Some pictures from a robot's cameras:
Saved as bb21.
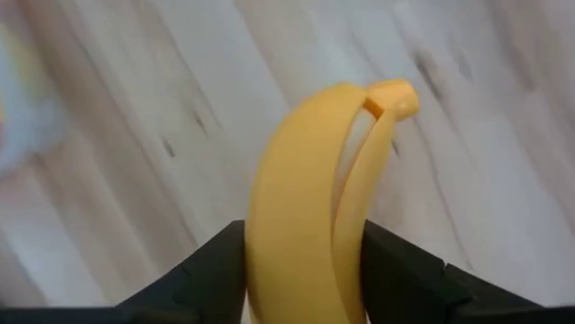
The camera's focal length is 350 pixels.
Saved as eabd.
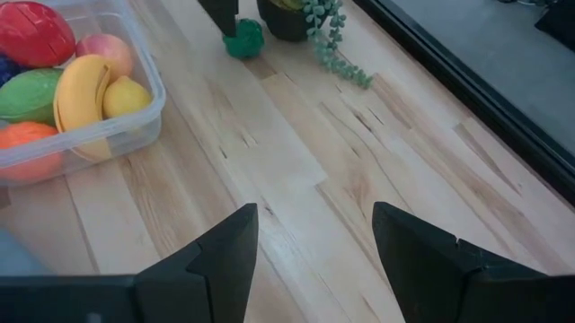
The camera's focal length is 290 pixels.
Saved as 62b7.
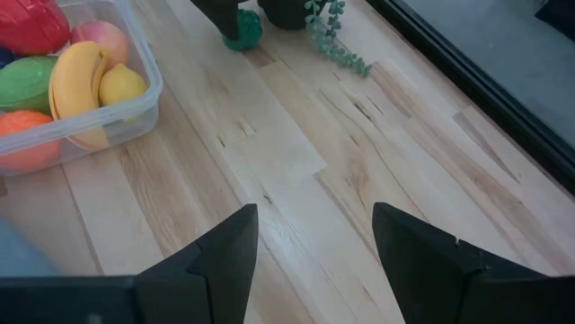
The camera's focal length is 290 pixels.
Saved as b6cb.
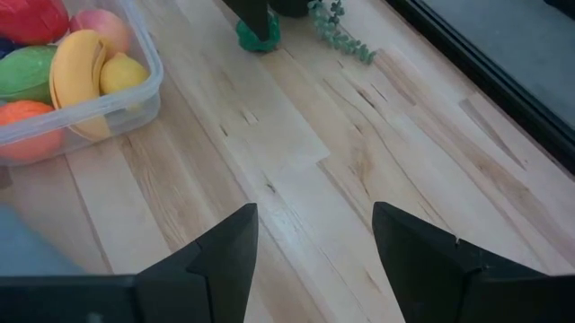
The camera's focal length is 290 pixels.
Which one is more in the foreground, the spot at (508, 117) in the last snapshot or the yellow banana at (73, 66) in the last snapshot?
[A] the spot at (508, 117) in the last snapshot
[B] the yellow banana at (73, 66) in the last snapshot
B
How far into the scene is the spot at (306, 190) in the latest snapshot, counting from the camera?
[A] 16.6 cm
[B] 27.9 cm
B
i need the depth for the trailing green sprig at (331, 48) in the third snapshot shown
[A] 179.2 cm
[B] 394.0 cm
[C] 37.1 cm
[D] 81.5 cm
C
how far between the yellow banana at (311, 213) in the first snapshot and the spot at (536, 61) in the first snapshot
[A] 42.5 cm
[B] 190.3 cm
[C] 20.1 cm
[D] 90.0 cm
C
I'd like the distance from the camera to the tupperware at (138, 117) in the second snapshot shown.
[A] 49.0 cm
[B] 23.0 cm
B
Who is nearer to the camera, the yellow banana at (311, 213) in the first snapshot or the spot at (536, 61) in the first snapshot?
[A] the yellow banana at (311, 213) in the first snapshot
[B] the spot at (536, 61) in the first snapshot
A
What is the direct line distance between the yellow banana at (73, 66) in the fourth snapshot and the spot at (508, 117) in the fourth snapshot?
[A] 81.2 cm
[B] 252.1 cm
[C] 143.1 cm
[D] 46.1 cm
D
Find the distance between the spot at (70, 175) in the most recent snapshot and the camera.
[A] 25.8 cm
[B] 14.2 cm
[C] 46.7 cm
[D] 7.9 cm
A
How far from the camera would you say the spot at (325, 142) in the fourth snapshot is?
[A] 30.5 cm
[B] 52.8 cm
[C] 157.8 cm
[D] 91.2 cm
A
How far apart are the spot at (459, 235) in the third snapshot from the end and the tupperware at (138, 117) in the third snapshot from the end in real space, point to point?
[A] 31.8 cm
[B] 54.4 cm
A
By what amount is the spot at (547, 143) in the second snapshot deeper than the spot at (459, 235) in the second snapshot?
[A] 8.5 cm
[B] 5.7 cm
B
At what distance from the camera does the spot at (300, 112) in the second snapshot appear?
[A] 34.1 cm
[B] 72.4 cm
A
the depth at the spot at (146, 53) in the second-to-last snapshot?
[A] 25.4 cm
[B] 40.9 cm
A
